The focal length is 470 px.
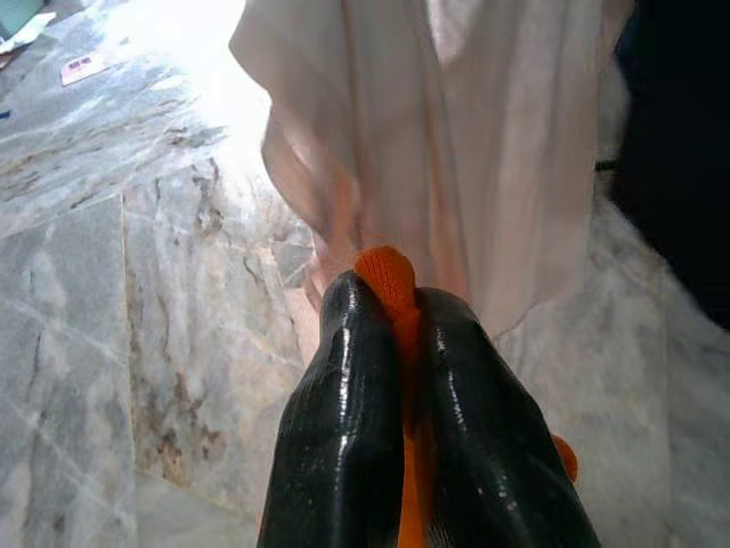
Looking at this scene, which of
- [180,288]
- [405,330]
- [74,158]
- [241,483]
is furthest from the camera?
[74,158]

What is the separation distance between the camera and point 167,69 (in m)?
1.416

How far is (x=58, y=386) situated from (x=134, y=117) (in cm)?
79.0

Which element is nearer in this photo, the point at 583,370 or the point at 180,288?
the point at 583,370

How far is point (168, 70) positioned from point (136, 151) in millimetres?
360

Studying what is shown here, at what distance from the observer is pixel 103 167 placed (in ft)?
3.938

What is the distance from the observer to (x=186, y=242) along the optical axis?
1009 mm

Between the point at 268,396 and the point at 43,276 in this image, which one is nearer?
the point at 268,396

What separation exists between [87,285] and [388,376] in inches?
43.34

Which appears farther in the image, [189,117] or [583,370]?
[189,117]

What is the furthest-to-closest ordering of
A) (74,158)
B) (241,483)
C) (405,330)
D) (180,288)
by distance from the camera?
(74,158), (180,288), (241,483), (405,330)

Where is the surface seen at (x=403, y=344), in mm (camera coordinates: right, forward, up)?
(6, 74, -11)

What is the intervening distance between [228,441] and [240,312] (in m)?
0.240

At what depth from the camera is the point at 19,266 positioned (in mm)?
1049

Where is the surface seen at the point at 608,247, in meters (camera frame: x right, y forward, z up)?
(0.452, 0.863, 0.050)

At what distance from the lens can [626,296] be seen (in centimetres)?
80.4

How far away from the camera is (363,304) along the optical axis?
7.6cm

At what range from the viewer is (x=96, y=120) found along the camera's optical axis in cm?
132.4

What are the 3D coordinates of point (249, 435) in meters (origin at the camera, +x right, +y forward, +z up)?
(-0.196, 0.766, -0.268)

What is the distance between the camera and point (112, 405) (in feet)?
2.727

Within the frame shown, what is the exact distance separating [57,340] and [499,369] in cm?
107.6

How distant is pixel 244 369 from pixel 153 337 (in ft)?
0.687

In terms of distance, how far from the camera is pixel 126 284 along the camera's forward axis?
3.186 ft
